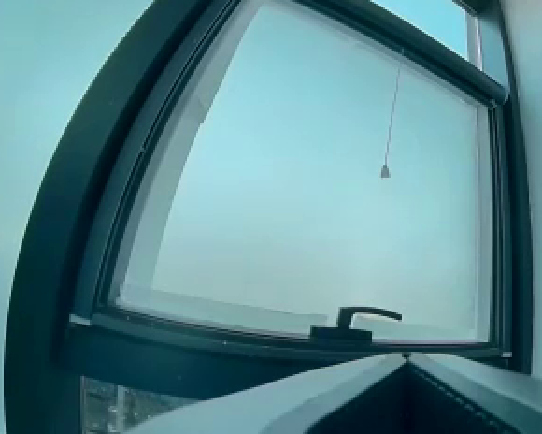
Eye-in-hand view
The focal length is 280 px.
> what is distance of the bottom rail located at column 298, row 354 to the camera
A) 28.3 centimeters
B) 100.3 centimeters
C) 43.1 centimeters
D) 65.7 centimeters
C)
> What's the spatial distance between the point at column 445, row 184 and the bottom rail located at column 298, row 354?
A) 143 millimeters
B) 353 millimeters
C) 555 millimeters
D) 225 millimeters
C)
